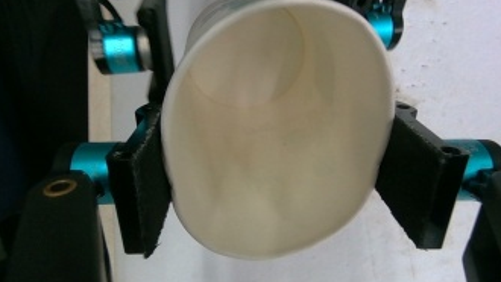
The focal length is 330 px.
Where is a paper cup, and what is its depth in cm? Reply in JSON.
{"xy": [278, 112], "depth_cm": 14.5}
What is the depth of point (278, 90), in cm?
15.0
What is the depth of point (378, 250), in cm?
18.9
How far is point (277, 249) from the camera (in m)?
0.100
